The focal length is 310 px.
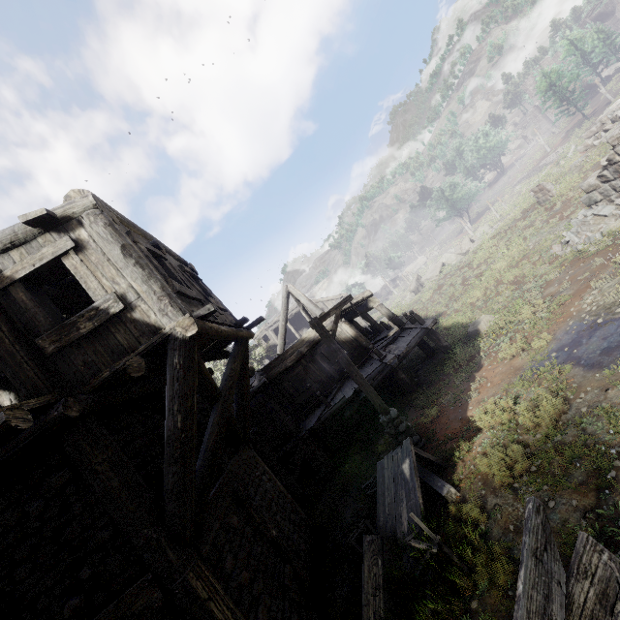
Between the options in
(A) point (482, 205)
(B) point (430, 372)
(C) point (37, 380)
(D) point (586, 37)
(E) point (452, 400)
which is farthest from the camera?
(A) point (482, 205)

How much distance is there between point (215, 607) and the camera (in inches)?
169

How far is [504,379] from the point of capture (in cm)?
840

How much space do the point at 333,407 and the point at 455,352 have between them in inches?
204

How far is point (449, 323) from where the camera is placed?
55.9ft

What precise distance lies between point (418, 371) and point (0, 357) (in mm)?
14462

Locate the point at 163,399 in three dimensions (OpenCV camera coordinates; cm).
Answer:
(-338, 206, 713)

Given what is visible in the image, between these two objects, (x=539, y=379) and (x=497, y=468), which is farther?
(x=539, y=379)

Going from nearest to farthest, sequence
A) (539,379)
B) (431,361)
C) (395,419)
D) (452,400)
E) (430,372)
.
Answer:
1. (539,379)
2. (395,419)
3. (452,400)
4. (430,372)
5. (431,361)

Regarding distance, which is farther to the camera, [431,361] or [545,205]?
[545,205]

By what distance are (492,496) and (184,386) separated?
5.61m

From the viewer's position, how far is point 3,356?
4566 mm

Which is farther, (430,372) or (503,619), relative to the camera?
(430,372)

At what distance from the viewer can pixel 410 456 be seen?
676 centimetres

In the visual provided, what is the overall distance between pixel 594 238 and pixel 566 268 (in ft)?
4.39

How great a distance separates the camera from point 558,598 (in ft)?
7.81

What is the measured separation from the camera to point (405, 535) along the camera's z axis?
5801 millimetres

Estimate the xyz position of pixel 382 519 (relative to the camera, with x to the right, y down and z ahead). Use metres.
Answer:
(1.55, 4.51, 6.67)

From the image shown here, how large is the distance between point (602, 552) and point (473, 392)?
21.6 feet

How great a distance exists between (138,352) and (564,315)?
10.5 meters

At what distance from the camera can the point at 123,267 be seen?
16.2 ft

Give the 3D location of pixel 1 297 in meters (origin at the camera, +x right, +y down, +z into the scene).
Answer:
(-4.88, -0.19, 4.90)

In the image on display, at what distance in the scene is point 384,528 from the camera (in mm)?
6484
